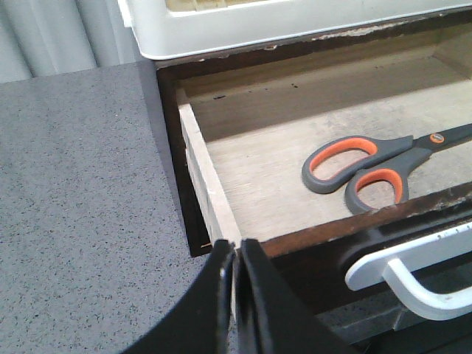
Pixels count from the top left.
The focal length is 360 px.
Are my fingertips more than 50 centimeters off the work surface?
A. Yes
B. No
B.

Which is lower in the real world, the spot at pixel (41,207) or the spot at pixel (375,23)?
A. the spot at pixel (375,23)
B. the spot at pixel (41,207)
B.

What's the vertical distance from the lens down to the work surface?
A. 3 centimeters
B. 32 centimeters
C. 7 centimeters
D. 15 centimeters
B.

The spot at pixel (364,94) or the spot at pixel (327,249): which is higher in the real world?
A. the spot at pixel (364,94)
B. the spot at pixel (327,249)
B.

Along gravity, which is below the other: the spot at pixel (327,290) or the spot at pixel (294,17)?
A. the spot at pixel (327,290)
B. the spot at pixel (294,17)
A.

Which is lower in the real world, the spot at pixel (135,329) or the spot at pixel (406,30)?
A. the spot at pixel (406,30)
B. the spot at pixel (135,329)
B.

